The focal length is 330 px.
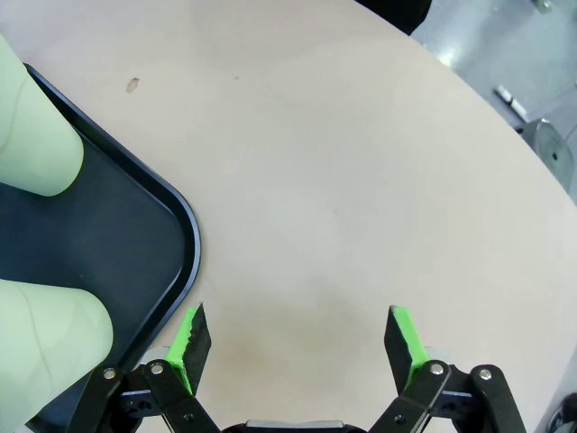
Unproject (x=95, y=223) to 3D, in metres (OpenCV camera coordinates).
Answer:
(-0.161, -0.005, 0.234)

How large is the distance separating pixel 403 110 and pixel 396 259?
144 mm

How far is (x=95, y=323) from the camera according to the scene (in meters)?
0.19

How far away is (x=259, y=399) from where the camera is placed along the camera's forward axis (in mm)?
234

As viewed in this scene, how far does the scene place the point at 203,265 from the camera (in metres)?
0.24

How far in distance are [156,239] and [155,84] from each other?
0.469ft

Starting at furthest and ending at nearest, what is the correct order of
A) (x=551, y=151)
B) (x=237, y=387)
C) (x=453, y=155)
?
(x=551, y=151) > (x=453, y=155) > (x=237, y=387)

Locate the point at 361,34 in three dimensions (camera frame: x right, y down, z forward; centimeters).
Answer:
(7.4, -20.6, 29.9)

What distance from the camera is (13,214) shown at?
0.727 feet

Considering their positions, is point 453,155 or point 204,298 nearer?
point 204,298

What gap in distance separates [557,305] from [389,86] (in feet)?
1.06

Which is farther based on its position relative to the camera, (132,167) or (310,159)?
(310,159)

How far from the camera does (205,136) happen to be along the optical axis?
0.26 metres

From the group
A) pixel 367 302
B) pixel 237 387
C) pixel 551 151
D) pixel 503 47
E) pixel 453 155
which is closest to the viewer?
pixel 237 387

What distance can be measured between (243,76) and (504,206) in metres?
0.29

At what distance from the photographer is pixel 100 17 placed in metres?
0.26

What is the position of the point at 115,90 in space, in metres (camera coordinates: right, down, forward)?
(-0.164, -0.129, 0.254)

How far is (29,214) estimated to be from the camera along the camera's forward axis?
0.737 ft

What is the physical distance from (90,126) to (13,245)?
0.13 m

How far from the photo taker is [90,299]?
211 millimetres

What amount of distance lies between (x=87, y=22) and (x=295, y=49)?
0.787 ft

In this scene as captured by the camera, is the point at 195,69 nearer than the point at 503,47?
Yes

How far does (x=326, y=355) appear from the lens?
0.809 feet
